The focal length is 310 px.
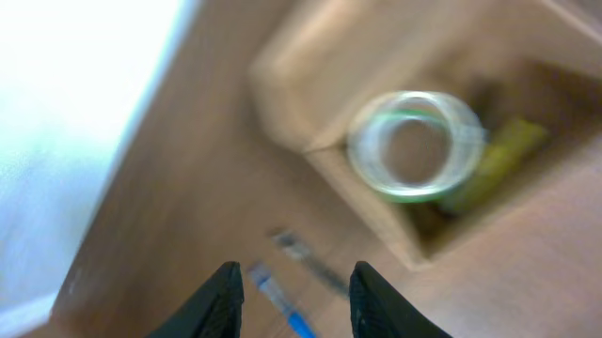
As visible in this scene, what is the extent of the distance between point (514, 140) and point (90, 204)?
66.3 cm

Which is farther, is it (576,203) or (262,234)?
(262,234)

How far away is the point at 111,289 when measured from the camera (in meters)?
0.577

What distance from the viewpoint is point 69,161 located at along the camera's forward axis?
1.551 ft

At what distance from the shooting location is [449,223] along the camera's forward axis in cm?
31.8

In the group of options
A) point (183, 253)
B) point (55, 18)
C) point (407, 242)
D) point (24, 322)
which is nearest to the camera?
point (407, 242)

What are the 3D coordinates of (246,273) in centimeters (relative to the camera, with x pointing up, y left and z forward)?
(-14.9, 7.9, 43.9)

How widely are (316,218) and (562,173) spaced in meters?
0.255

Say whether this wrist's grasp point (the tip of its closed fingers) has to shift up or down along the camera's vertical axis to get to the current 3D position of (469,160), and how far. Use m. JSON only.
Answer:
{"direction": "up", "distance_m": 0.044}

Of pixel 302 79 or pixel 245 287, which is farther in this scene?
pixel 245 287

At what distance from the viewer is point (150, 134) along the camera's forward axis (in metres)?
0.502

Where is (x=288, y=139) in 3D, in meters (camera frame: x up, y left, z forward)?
(0.040, 0.017, 0.397)

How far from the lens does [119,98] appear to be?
18.44 inches

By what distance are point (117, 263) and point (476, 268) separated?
585mm

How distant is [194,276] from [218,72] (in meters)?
0.316

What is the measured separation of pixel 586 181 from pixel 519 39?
0.144 meters

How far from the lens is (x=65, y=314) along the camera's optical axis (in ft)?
2.141

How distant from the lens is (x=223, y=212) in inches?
17.67

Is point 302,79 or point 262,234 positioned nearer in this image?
point 302,79

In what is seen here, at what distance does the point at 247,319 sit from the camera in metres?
0.445

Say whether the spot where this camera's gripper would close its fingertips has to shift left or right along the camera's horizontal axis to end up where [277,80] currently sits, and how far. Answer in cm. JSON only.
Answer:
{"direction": "left", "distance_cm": 2.7}

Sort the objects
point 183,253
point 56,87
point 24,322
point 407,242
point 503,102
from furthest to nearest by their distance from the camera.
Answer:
1. point 24,322
2. point 183,253
3. point 56,87
4. point 503,102
5. point 407,242

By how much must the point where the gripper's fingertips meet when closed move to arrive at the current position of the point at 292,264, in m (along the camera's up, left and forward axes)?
(-0.092, 0.012, 0.311)

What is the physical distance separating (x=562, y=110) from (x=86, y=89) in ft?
1.834

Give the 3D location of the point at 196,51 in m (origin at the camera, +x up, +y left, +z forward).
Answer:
(0.176, 0.156, 0.449)

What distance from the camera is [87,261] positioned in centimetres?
60.3

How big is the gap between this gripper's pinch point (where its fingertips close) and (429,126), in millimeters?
278
